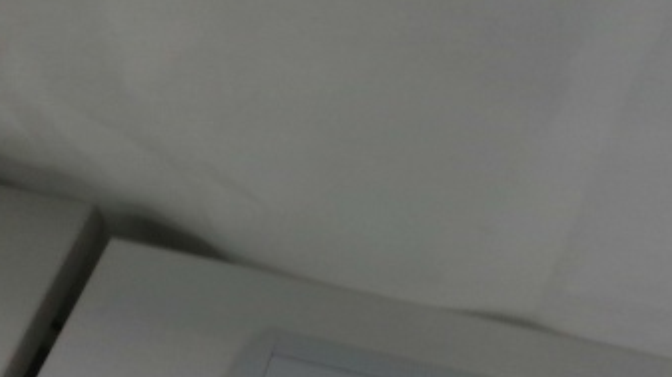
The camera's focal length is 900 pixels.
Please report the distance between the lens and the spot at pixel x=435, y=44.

Close to 0.37 meters.

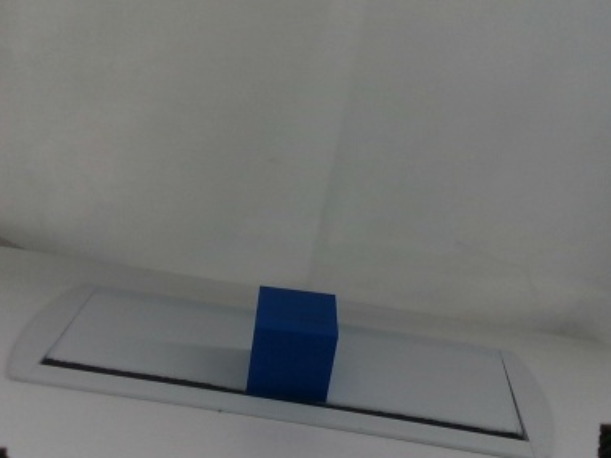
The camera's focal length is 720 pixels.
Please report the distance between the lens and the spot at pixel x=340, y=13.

Close to 0.47 meters.

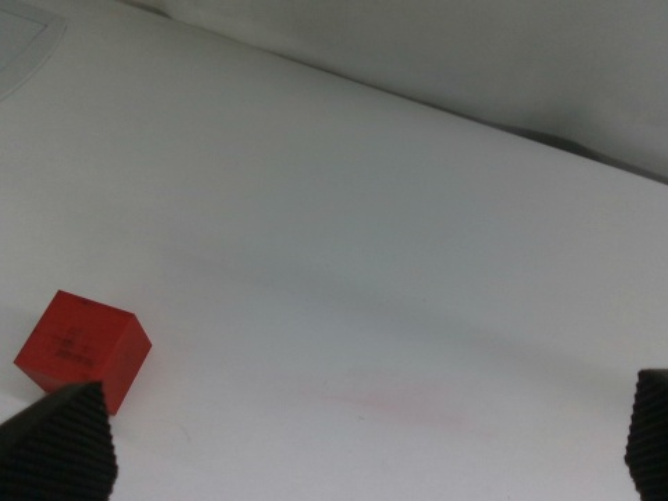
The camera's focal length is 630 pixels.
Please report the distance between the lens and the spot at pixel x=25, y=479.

Close to 0.09 meters.

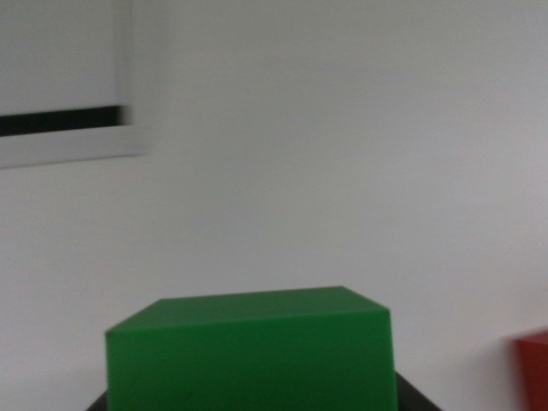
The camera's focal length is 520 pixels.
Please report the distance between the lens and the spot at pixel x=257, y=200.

Close to 0.26 meters.

